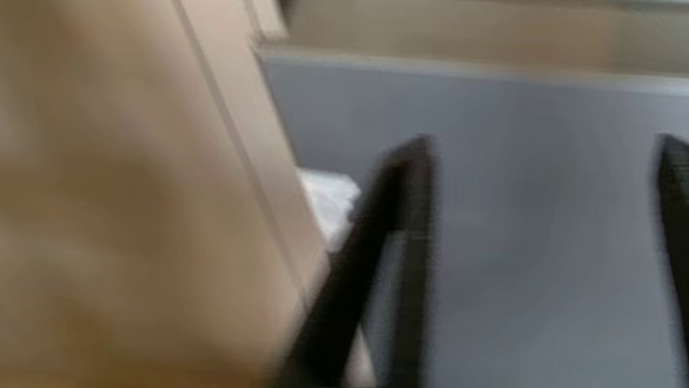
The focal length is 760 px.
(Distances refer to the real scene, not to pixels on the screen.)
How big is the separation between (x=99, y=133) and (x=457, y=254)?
0.33m

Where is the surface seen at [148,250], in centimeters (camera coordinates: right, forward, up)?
(-19.3, 82.1, -5.7)

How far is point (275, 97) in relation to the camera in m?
0.44

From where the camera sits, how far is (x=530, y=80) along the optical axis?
14.72 inches

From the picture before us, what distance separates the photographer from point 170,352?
103.5 centimetres

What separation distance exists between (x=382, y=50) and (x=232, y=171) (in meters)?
0.29

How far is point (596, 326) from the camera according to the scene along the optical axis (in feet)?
1.79

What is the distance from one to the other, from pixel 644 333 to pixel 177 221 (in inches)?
17.41

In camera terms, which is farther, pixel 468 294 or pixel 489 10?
pixel 468 294

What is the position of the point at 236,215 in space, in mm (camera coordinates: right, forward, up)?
(-94, 719, -19)

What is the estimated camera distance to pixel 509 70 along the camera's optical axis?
1.236ft

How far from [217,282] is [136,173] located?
179 millimetres

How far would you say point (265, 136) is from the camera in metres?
0.61

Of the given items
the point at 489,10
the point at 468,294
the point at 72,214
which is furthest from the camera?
the point at 72,214

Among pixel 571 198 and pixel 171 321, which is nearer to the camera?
pixel 571 198

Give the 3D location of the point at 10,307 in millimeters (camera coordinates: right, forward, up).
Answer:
(-411, 1041, -141)

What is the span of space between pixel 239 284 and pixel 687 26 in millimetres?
571

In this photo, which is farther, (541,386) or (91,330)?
(91,330)

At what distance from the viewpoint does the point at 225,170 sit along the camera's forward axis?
66.7 cm

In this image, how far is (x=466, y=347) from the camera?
62.1 cm

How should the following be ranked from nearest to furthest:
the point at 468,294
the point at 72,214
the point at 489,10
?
the point at 489,10 → the point at 468,294 → the point at 72,214

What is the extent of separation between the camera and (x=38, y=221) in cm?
83.1
